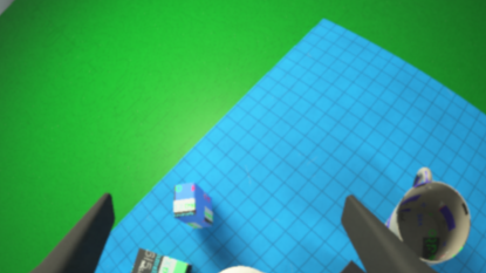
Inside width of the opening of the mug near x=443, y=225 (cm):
7.7
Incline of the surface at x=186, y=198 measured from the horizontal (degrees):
0
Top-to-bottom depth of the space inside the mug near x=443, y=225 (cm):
9.3
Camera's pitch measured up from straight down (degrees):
31
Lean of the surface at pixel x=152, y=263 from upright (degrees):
90
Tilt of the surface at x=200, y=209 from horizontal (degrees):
89
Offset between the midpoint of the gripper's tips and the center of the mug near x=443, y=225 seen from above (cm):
15.2
